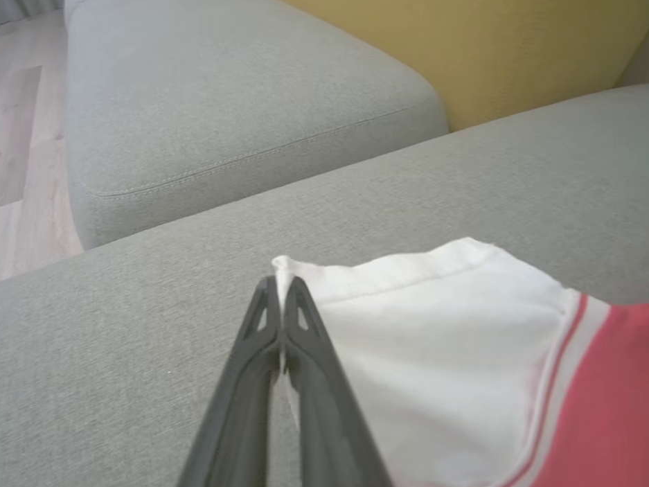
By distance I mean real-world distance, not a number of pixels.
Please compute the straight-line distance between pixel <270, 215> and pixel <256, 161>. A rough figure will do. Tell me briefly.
I get 16 centimeters.
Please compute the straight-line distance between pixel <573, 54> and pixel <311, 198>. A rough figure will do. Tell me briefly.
I get 47 centimeters.
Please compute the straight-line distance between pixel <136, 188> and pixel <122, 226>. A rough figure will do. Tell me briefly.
I get 5 centimeters.
